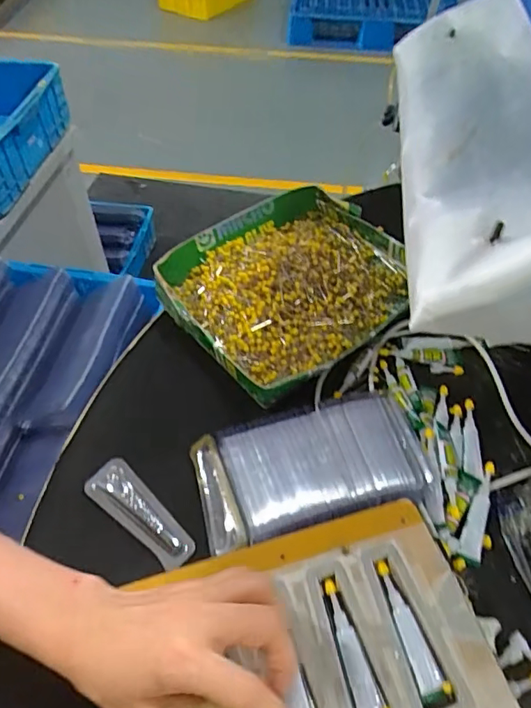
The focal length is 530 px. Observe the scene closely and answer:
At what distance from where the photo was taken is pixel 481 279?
31.8 cm

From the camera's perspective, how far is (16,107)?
0.884 meters

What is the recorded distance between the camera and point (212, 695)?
0.855 feet

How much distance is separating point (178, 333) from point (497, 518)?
338 mm

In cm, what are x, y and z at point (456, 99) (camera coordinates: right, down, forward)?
(16.5, -21.9, 45.8)

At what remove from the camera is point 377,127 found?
1.102 meters

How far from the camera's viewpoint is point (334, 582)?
14.08 inches

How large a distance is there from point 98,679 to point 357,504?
20.5cm

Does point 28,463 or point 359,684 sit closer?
point 359,684

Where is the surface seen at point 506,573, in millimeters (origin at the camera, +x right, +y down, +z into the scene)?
(181, 164, 398)

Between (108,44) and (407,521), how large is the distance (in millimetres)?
1635

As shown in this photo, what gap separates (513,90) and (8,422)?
2.102 feet

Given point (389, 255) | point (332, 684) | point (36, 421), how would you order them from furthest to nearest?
point (36, 421) → point (389, 255) → point (332, 684)

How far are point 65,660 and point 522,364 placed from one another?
45.5 cm

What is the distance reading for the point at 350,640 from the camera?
336 mm

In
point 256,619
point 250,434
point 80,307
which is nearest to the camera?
point 256,619

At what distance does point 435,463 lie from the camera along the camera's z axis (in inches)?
16.81

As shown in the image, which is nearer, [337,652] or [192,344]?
[337,652]

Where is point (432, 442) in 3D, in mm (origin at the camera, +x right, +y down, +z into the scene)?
(139, 74, 443)

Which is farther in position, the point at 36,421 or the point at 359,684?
the point at 36,421

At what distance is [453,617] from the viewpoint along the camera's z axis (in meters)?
0.345

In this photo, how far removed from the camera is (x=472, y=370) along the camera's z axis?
508 mm

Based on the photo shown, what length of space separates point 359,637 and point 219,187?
1.537 m
